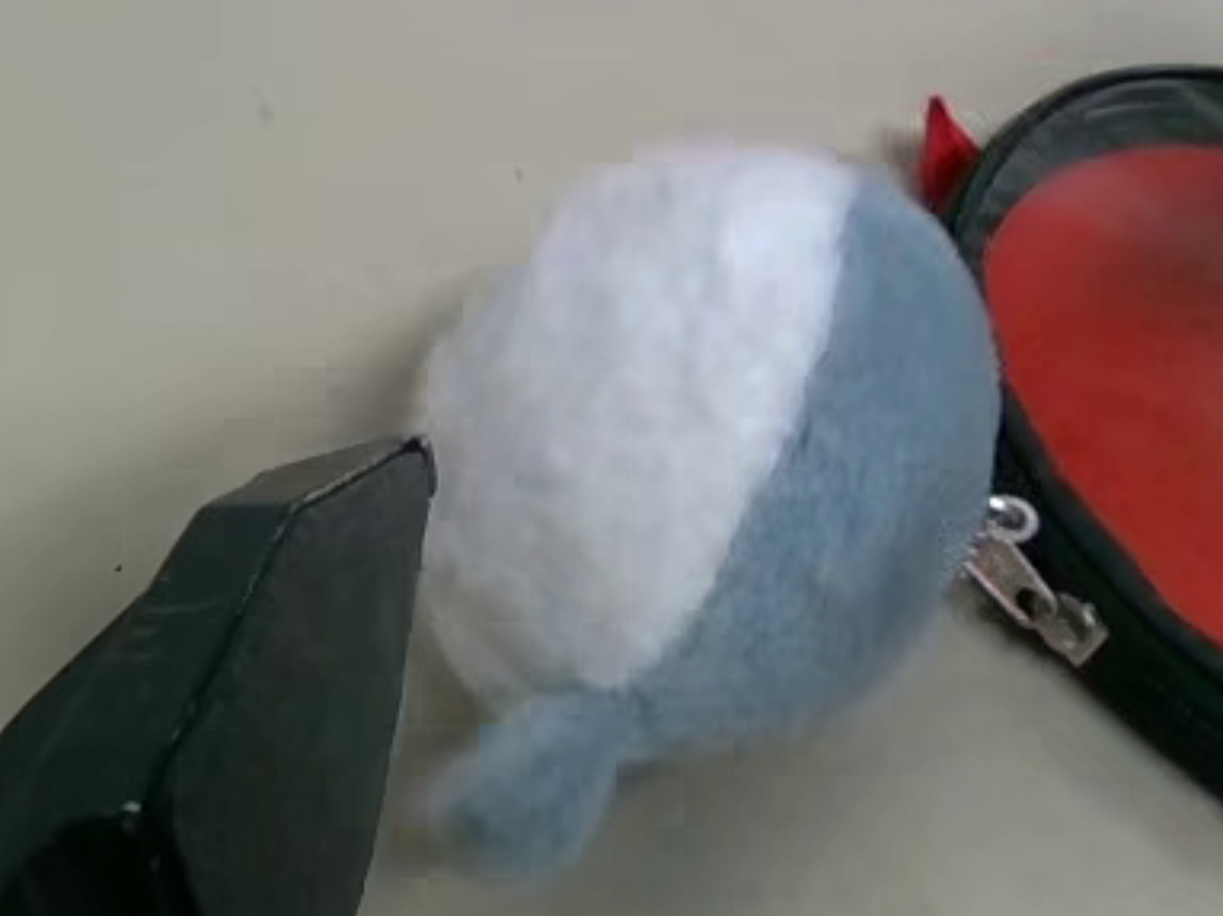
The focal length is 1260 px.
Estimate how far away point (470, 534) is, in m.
0.126
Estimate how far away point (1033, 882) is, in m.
0.159
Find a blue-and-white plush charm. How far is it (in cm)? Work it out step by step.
Location: (707, 448)
Edges: (708, 145), (708, 748)
Apparent span = 748 − 145 = 603 px
Physical span ≈ 6.2 cm
Distance = focal length × physical span ÷ apparent span = 1260 × 6.2 ÷ 603 = 13.0 cm
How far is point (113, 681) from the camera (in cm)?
6.5
